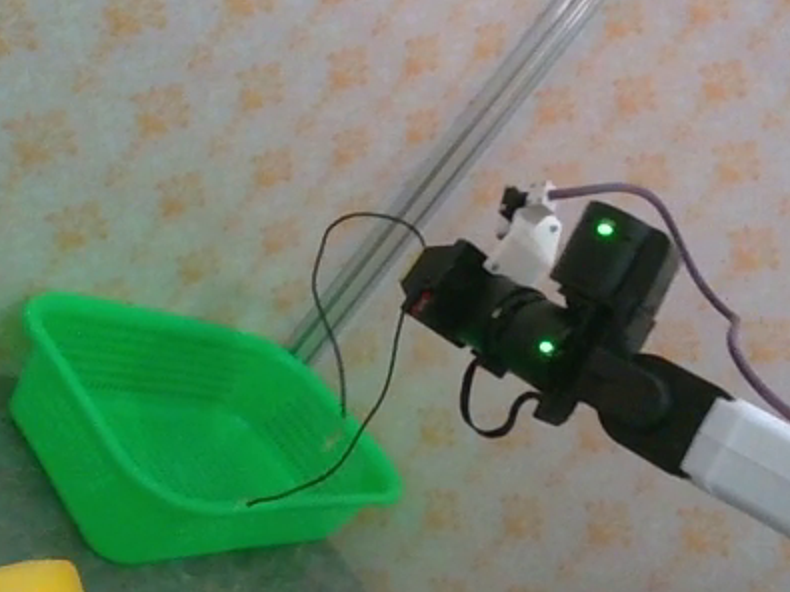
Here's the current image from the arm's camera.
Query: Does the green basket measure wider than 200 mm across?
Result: Yes
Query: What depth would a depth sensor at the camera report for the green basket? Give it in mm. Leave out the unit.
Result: 812
